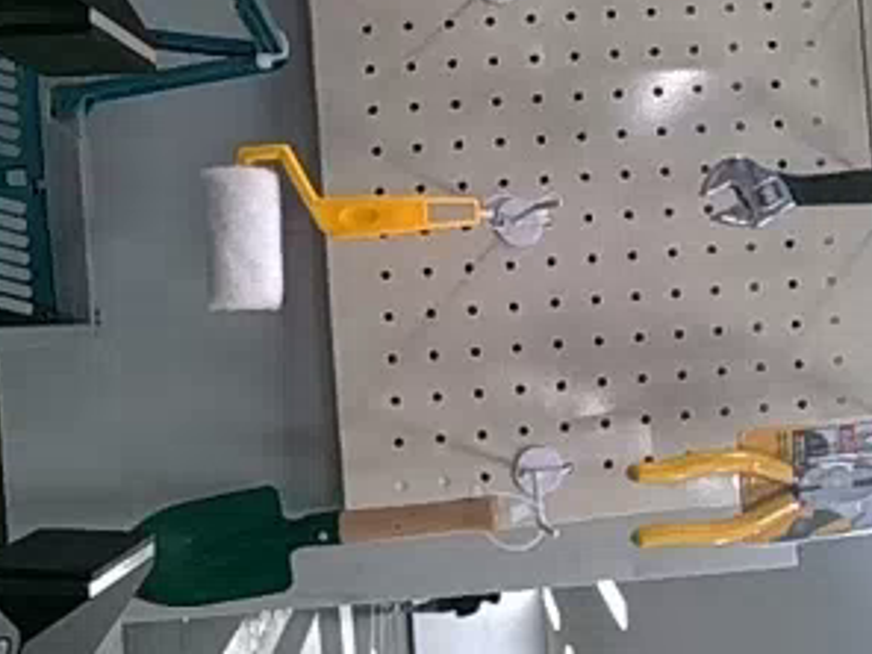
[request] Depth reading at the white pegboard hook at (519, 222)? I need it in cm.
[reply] 44.2 centimetres
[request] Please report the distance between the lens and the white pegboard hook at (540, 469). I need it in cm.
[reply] 43.9 centimetres
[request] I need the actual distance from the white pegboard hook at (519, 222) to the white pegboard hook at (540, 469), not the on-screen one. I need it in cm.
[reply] 17.2 centimetres
